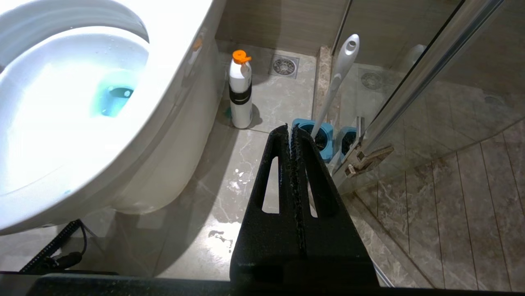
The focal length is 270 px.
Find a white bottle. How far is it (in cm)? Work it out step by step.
Pixel: (240, 93)
Endpoints: (229, 89), (252, 89)
Size in the image = 252 - 229 = 23 px
Actual size ≈ 5.8 cm
Depth = focal length · actual size / size in the image = 270 · 5.8 / 23 = 68.1 cm
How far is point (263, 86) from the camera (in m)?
0.908
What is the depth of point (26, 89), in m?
0.505
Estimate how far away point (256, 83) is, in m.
0.912
